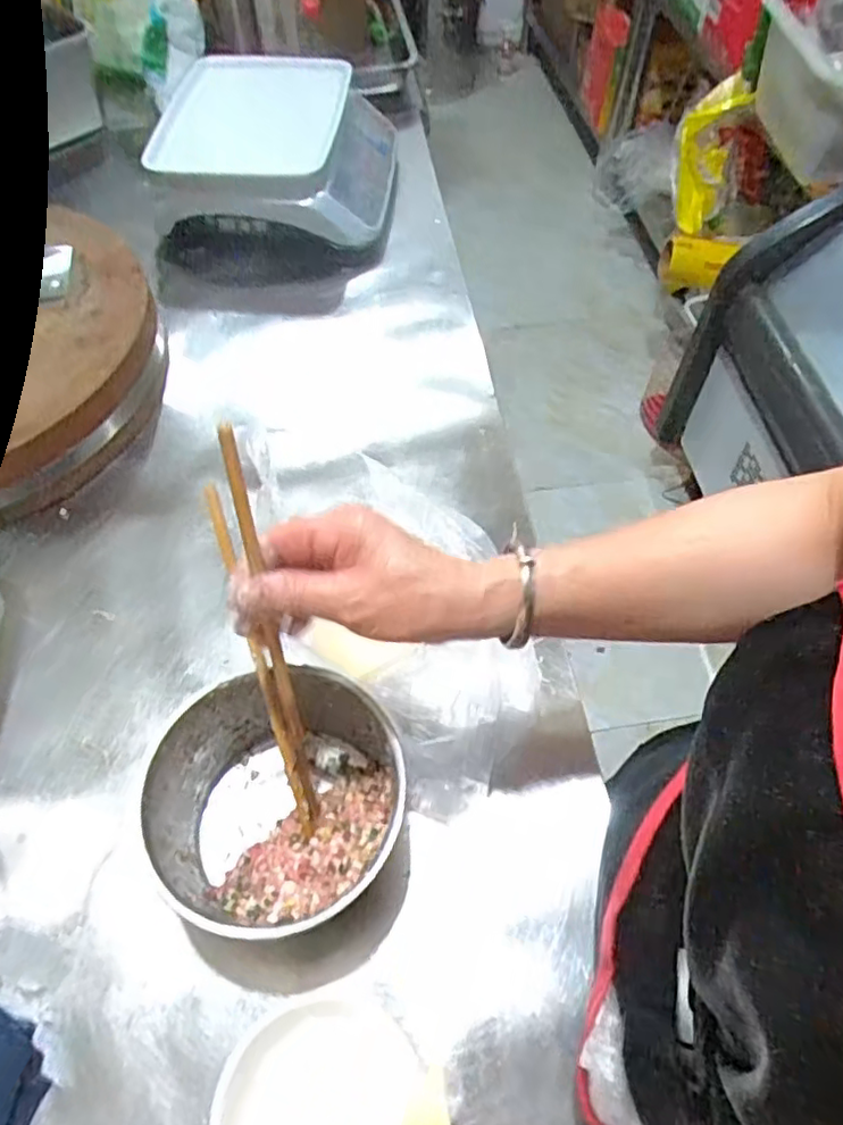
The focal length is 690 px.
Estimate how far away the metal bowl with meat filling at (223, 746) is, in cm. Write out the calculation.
Endpoints: (291, 666), (290, 936)
True size ≈ 18.3 cm
Size in the image = √((291 - 290)² + (936 - 666)²) = 270 px
Distance from the camera = focal length · true size / size in the image = 690 · 18.3 / 270 = 46.8 cm
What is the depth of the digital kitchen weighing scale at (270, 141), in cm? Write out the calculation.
Endpoints: (141, 154), (397, 154)
True size ≈ 29.9 cm
Size in the image = 397 - 141 = 256 px
Distance from the camera = focal length · true size / size in the image = 690 · 29.9 / 256 = 80.6 cm
